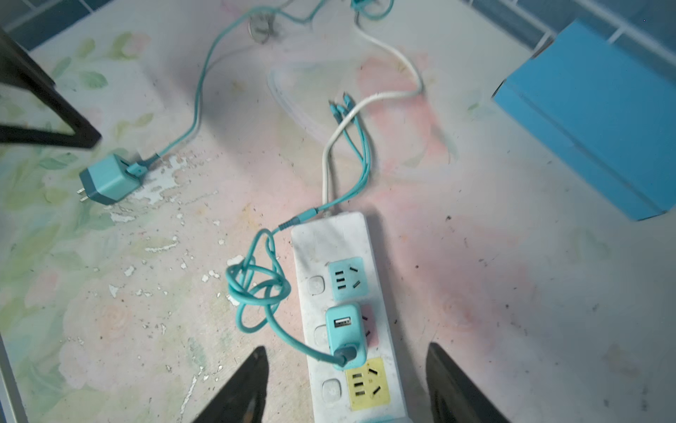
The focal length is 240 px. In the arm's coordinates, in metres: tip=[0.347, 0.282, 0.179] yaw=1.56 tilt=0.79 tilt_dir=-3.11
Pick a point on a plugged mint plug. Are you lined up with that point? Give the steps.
Plugged mint plug: at (346, 335)
Where the gripper would land if lowered vertically: (347, 333)
Offset right in the picture ≈ -0.001 m
Offset up in the picture ≈ -0.001 m
Picture right, in the arm's axes = (cos(yaw), sin(yaw)) = (cos(1.56), sin(1.56)) = (0.011, 1.000)
Picture up, in the arm's axes = (-sin(yaw), cos(yaw)) = (-1.000, 0.011)
Move = offset right × picture right + offset up × picture up = -0.001 × (0.011, 1.000) + (-0.001) × (-1.000, 0.011) = (0.001, -0.001) m
New position = tip + move = (0.347, 0.282) + (0.001, -0.001) = (0.348, 0.281) m
Length of the move = √(0.001² + (-0.001)²) = 0.001 m
Lined up (within 0.02 m)? 0.001 < 0.02, so yes
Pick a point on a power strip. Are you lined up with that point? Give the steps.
Power strip: at (318, 241)
Where the gripper would land if lowered vertically: (347, 333)
Offset right in the picture ≈ -0.031 m
Offset up in the picture ≈ 0.075 m
Picture right, in the arm's axes = (cos(yaw), sin(yaw)) = (cos(1.56), sin(1.56)) = (0.011, 1.000)
Picture up, in the arm's axes = (-sin(yaw), cos(yaw)) = (-1.000, 0.011)
Move = offset right × picture right + offset up × picture up = -0.031 × (0.011, 1.000) + 0.075 × (-1.000, 0.011) = (-0.075, -0.030) m
New position = tip + move = (0.347, 0.282) + (-0.075, -0.030) = (0.272, 0.252) m
Length of the move = √((-0.075)² + (-0.030)²) = 0.081 m
Lined up (within 0.02 m)? 0.081 ≥ 0.02, so no
